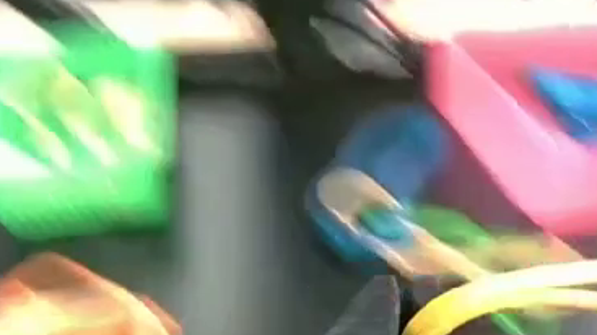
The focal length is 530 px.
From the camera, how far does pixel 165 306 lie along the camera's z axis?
0.29m

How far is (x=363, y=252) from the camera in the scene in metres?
0.32

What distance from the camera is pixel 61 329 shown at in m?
0.28

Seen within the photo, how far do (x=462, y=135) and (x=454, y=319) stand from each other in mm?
348

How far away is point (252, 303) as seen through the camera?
0.966 ft

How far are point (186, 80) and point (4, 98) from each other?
0.493 feet

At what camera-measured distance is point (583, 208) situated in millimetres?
318

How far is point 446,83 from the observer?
1.383ft

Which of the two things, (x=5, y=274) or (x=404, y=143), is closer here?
(x=5, y=274)

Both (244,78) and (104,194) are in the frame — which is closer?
(104,194)

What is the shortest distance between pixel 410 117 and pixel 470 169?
0.264 feet

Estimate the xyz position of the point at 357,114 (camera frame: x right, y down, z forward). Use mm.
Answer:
(51, -44, 453)

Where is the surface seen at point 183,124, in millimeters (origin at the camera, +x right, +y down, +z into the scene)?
(-91, -34, 443)

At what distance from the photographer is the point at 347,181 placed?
0.38 m

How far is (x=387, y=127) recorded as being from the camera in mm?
435

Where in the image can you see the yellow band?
(589, 296)

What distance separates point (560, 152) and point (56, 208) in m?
0.29

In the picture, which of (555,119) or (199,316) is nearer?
(199,316)
